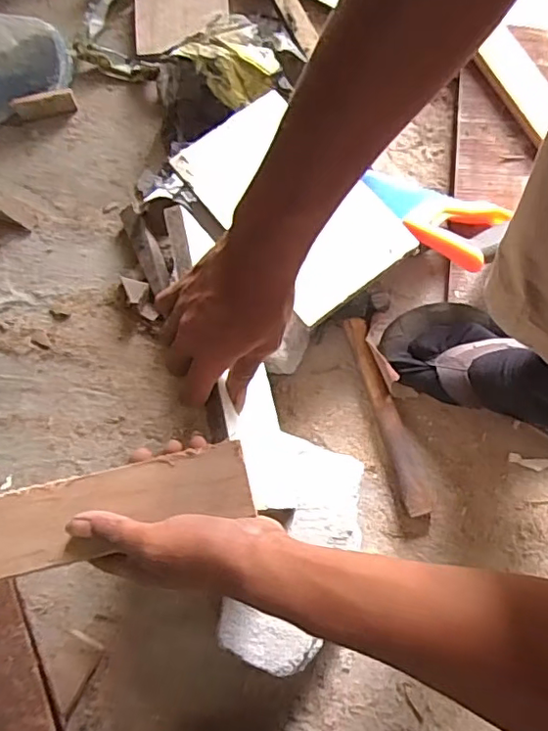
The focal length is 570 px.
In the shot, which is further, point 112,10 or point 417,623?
point 112,10

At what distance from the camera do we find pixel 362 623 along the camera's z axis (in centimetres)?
30.4

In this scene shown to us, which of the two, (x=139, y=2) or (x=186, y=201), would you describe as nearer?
(x=186, y=201)

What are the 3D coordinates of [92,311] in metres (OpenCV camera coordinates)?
(-0.210, -0.062, 0.673)

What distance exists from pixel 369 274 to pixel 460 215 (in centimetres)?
14.6

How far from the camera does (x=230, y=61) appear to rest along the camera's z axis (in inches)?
27.05

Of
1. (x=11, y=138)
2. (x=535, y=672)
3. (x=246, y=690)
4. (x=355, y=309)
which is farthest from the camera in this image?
(x=11, y=138)

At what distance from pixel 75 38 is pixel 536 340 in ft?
2.369

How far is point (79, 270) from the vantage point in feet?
2.263

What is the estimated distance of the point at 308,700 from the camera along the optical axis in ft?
1.798

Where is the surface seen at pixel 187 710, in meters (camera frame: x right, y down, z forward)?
(-0.082, 0.330, 0.547)

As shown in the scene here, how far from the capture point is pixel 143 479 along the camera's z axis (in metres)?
0.385

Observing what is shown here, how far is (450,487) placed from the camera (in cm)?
59.1

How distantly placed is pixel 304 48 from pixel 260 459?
53.7 centimetres

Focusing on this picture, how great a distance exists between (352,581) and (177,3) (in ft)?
2.574

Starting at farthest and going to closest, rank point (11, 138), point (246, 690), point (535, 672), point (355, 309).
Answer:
point (11, 138) > point (355, 309) > point (246, 690) > point (535, 672)

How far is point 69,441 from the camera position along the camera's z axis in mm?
633

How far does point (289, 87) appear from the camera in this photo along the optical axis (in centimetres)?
70.9

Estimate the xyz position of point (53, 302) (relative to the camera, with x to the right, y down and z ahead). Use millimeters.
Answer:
(-257, -73, 681)

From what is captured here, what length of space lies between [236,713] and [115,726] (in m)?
0.114

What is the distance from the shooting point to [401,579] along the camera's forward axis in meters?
0.307

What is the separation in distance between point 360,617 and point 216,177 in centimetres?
47.7
